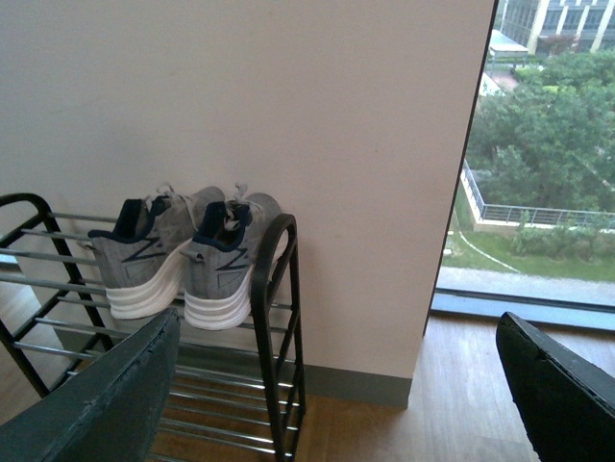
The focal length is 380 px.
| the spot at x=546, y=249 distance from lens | 1.093 m. |
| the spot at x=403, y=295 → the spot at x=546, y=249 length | 0.641 m. |
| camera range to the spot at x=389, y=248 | 0.657 m. |
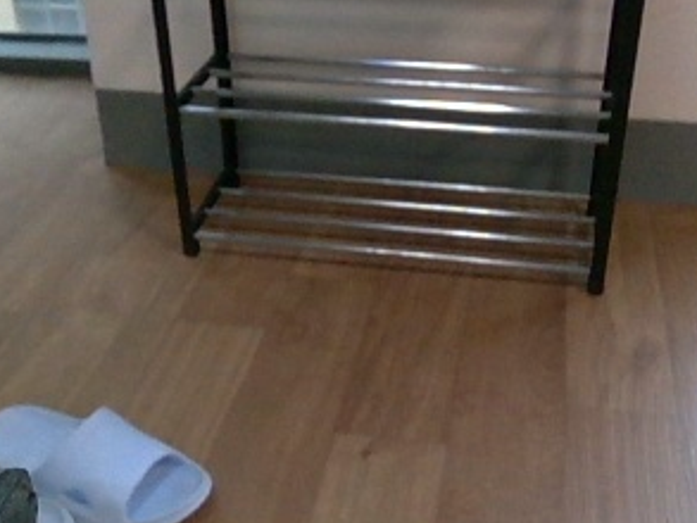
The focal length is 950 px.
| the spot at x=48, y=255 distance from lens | 1.130 m. |
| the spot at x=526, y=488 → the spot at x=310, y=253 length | 0.436 m. |
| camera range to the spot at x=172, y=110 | 1.105 m. |
